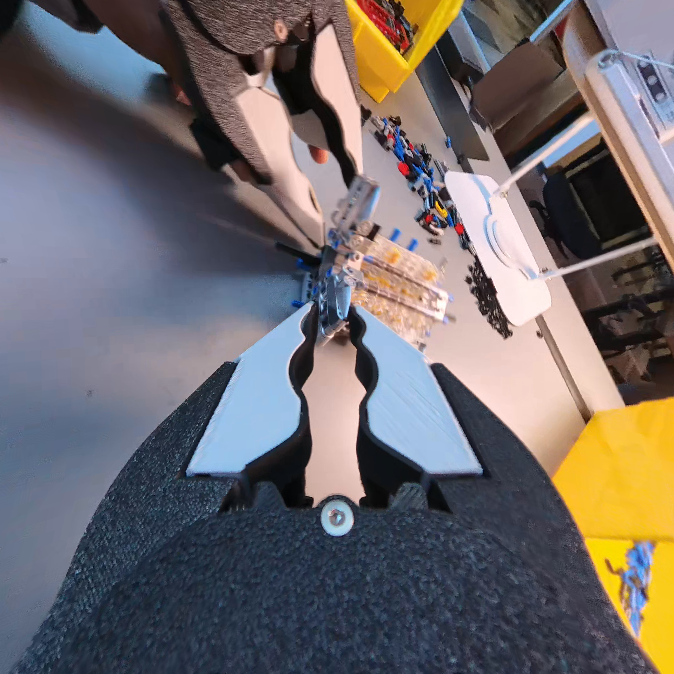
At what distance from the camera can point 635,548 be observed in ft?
1.162

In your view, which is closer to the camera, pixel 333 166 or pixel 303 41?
pixel 303 41

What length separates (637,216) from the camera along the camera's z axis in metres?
1.647

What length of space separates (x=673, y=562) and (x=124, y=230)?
67.6cm

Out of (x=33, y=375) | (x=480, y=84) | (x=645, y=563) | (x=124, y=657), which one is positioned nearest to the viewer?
(x=124, y=657)

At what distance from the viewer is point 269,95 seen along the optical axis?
0.143 m

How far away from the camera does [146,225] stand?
0.555 feet

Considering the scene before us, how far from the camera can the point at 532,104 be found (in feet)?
6.378

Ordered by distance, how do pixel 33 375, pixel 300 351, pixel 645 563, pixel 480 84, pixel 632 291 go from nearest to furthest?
1. pixel 300 351
2. pixel 33 375
3. pixel 645 563
4. pixel 480 84
5. pixel 632 291

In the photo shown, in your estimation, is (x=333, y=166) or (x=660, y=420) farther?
(x=660, y=420)

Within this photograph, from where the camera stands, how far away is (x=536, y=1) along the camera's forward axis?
4.907 m

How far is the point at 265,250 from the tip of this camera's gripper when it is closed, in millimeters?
90

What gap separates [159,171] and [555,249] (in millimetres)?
3285

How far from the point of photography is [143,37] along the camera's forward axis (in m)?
0.146

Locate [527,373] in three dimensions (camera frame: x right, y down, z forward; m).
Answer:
(0.237, 0.045, 0.352)

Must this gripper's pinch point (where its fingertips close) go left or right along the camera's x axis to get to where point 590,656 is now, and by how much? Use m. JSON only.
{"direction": "right", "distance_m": 0.034}

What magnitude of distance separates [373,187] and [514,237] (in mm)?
376

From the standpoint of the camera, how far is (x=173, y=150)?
0.191 meters

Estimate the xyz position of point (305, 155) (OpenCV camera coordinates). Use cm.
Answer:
(-2.8, -16.4, 25.6)

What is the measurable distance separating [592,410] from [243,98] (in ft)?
1.831

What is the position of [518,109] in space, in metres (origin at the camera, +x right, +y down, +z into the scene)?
(1.330, -1.669, 2.074)

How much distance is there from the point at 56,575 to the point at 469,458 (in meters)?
0.166

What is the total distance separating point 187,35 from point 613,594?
22.20 inches

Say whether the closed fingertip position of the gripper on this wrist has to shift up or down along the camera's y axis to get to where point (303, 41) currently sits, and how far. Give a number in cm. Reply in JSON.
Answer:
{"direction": "up", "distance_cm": 13.8}

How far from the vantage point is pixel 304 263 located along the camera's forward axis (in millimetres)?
210

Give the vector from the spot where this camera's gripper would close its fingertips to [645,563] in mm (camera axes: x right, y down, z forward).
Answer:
(383, 296, 199)
